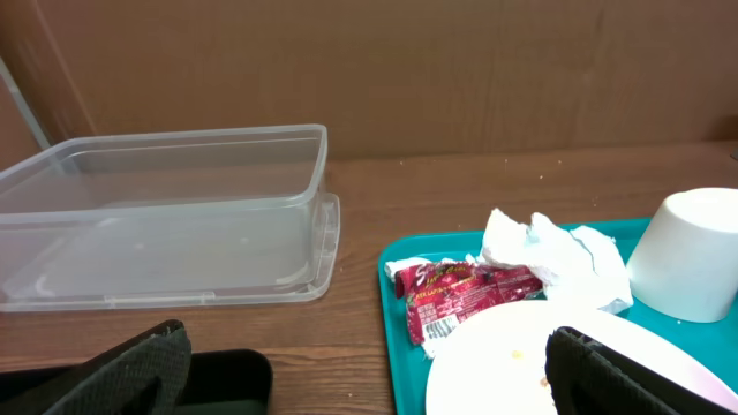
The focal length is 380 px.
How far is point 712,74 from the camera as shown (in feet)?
1.82

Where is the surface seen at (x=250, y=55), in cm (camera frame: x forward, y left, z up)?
(54.4, 17.6, 22.4)

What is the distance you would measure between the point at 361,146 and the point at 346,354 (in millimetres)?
391

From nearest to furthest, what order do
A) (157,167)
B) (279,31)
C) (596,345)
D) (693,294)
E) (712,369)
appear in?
(596,345)
(712,369)
(693,294)
(157,167)
(279,31)

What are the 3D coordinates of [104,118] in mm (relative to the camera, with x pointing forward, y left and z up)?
(595, 429, 146)

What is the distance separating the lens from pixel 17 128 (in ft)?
1.86

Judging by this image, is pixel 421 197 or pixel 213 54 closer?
pixel 421 197

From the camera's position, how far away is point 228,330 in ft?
1.04

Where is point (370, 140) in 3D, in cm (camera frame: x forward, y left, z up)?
(61.0, 0.1, 11.3)

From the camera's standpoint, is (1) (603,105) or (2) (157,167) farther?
(1) (603,105)

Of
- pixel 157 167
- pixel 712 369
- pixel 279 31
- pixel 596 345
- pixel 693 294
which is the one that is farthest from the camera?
pixel 279 31

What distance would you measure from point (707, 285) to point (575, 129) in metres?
0.38

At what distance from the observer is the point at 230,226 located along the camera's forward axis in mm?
304

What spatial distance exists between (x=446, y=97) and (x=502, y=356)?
1.352 feet

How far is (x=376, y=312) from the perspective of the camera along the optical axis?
326 millimetres

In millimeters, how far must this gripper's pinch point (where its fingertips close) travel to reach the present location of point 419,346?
210

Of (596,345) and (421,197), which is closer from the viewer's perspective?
(596,345)

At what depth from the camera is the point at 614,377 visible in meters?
0.07

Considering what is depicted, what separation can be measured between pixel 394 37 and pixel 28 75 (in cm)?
55.5

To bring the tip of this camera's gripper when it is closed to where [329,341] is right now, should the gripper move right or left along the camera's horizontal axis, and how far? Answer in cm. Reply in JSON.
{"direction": "left", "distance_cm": 3.3}

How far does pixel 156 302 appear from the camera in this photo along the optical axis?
0.34m

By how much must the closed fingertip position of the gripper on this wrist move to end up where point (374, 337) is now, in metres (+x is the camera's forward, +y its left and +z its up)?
(0.208, -0.003, -0.070)

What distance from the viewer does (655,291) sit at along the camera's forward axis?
304mm

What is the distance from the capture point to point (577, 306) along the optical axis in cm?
28.5

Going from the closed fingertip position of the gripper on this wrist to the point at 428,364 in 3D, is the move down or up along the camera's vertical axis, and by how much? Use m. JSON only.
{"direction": "down", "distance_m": 0.081}

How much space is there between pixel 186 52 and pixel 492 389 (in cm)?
57.6

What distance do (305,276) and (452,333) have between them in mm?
145
